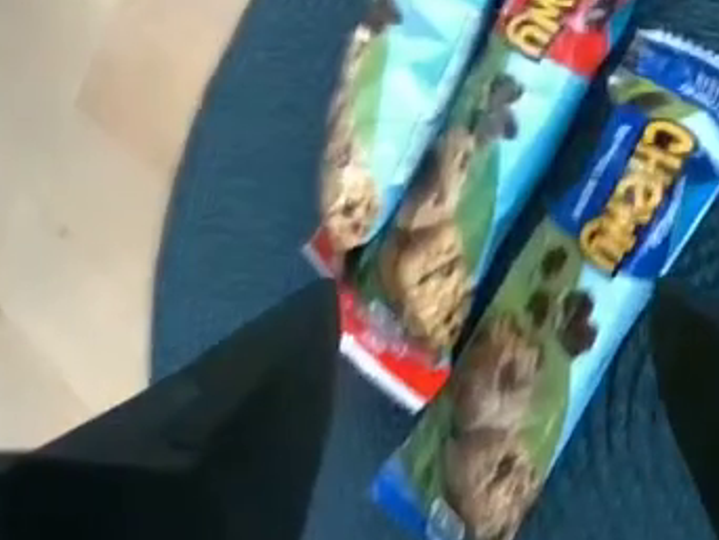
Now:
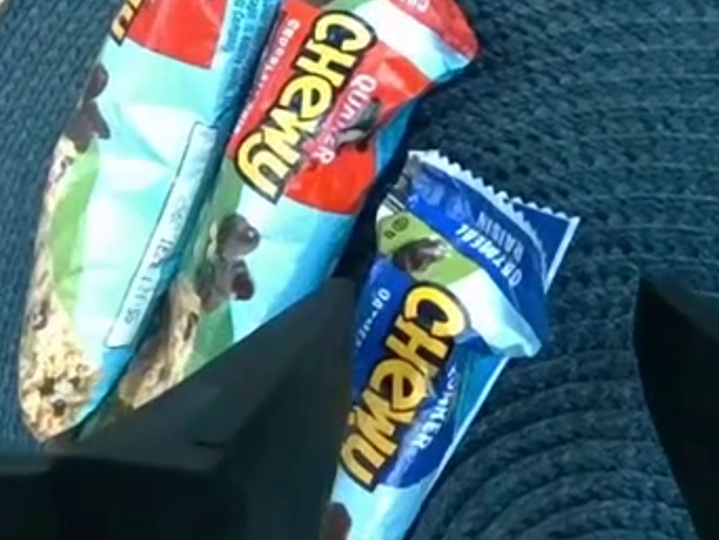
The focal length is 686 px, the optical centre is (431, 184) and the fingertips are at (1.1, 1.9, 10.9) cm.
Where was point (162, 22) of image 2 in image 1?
out of view
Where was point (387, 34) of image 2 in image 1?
out of view
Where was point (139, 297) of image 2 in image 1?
[417, 146]
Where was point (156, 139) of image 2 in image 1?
[438, 22]
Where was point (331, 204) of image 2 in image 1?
[578, 67]
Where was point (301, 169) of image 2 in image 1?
[560, 36]
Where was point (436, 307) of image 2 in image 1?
[670, 134]
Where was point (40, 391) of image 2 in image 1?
[342, 214]
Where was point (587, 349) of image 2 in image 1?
out of view
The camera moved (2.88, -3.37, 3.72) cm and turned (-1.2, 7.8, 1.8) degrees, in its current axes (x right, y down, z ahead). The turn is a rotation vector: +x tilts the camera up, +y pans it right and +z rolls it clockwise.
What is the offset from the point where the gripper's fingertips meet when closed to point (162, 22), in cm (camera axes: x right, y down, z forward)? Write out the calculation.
In image 1: out of view, so can't triangulate
Depth: about 12.4 cm
Right of the camera = (x - centre x) * depth / focal length = (162 - 431) * 12.4 / 686 = -4.9 cm
Down from the camera = (y - centre y) * depth / focal length = (22 - 184) * 12.4 / 686 = -2.9 cm
From the fingertips = (right, down, depth) - fingertips = (-4.9, -2.9, 12.4) - (1.1, 1.9, 10.9) = (-6.0, -4.8, 1.5) cm
Would the fingertips close on that exact spot? no
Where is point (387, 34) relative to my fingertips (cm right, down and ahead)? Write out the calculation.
In image 1: out of view, so can't triangulate
Depth: about 12.0 cm
Right of the camera = (x - centre x) * depth / focal length = (387 - 431) * 12.0 / 686 = -0.8 cm
Down from the camera = (y - centre y) * depth / focal length = (34 - 184) * 12.0 / 686 = -2.6 cm
From the fingertips = (right, down, depth) - fingertips = (-0.8, -2.6, 12.0) - (1.1, 1.9, 10.9) = (-1.9, -4.5, 1.1) cm
Would the fingertips close on that exact spot? no
